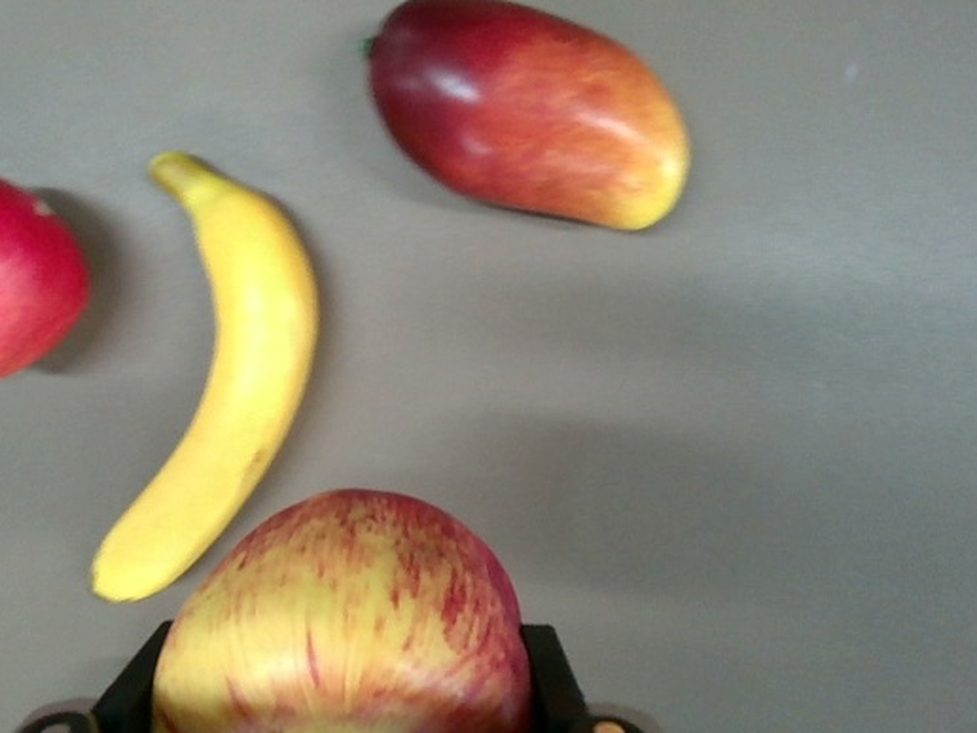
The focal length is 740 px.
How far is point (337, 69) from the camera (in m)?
0.294
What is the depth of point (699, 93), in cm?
28.8
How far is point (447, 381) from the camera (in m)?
0.315
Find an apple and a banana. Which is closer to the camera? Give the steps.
Apple: pixel (343, 696), depth ≈ 10.9 cm
Banana: pixel (254, 258), depth ≈ 27.8 cm
Depths: 10.9 < 27.8
Answer: apple
